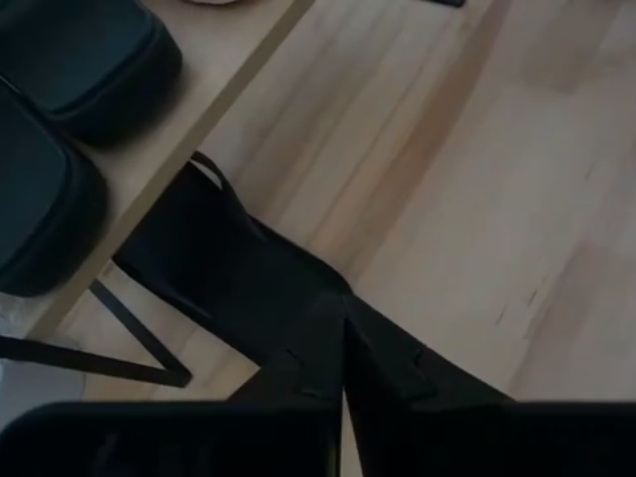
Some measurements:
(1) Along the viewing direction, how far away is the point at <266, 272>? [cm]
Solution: Estimated at 31.0 cm.
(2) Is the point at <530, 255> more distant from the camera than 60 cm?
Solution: no
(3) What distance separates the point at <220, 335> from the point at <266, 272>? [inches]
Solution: Estimated: 2.2 in.
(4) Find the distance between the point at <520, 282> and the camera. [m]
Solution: About 0.278 m from the camera.
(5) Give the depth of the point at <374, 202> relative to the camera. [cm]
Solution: 33.0 cm or so.
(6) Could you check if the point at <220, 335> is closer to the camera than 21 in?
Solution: yes
